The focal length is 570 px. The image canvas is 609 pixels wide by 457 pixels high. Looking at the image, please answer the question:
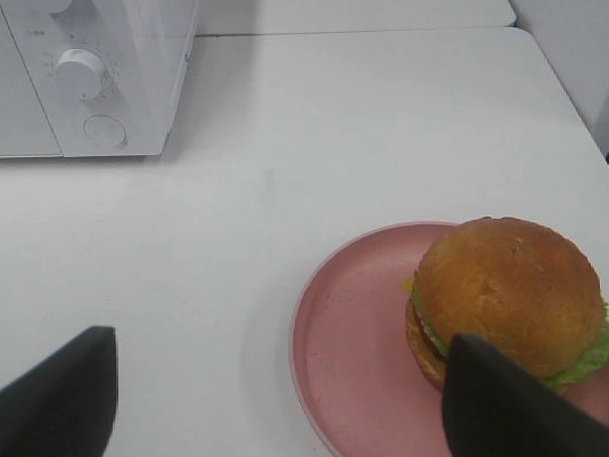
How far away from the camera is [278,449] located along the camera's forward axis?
1.142 feet

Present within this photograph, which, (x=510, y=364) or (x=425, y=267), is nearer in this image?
(x=510, y=364)

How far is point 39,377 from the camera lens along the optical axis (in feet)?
0.295

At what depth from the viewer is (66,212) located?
1.601 feet

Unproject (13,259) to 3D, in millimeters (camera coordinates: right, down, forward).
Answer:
(-234, 25, 453)

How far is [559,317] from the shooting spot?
0.958ft

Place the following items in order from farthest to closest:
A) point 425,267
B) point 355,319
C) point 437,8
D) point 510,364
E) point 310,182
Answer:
point 437,8, point 310,182, point 355,319, point 425,267, point 510,364

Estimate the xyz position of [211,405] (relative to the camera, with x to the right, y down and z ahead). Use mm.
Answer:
(-60, 114, 367)

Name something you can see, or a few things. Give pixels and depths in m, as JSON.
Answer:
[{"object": "pink plate", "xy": [354, 368], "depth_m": 0.376}, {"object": "burger", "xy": [508, 300], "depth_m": 0.296}]

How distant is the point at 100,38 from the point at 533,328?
36.2 centimetres

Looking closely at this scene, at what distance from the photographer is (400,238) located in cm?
43.0

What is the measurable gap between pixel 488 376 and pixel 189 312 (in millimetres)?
336

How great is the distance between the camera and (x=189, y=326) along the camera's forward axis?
40.8 centimetres

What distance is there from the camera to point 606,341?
33.4cm

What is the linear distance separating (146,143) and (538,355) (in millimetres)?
365

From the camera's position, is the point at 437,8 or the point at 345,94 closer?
the point at 345,94

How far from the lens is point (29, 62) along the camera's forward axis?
0.446m

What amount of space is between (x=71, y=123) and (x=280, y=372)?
285 millimetres
